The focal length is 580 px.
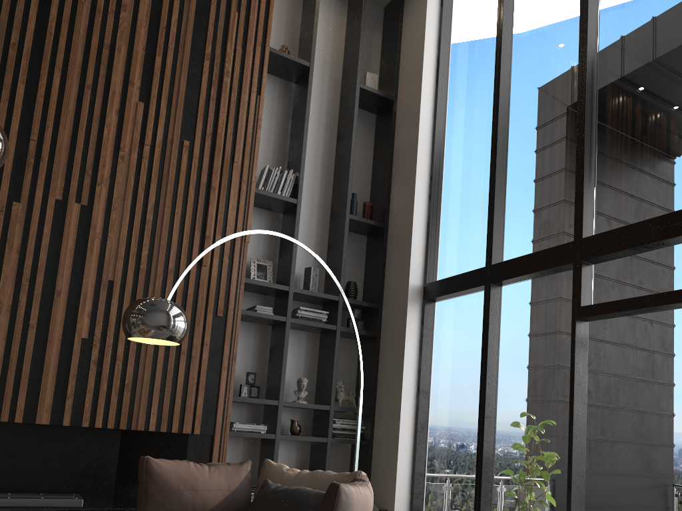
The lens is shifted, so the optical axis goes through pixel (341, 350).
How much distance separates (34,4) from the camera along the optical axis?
4226 millimetres

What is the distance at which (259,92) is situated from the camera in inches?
199

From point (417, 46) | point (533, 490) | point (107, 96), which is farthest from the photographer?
point (417, 46)

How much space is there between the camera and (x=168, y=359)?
4505 millimetres

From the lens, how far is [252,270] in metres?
5.27

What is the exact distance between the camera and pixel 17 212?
4.06m

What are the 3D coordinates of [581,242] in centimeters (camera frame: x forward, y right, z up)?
(389, 160, 72)

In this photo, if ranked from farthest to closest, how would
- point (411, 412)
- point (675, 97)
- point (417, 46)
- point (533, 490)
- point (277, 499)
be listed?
point (417, 46), point (411, 412), point (533, 490), point (675, 97), point (277, 499)

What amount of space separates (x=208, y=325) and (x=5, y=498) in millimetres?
1858

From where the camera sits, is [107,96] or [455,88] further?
[455,88]

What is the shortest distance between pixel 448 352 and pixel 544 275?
1148mm

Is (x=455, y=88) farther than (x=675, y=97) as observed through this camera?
Yes

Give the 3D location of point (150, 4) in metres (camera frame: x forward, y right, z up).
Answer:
(4.64, -1.51, 2.76)

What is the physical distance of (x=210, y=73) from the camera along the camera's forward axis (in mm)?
4855

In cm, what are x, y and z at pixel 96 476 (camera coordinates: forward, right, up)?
(461, -193, -100)

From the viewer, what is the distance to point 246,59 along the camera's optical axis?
4.99 meters

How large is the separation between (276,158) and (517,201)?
2354 millimetres

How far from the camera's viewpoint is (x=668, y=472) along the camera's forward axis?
7901 millimetres

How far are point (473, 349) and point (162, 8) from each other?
147 inches

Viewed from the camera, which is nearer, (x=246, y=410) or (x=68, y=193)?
(x=68, y=193)

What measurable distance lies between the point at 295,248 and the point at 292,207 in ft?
1.43

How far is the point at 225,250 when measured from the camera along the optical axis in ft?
15.7

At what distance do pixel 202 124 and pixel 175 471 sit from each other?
9.53 feet
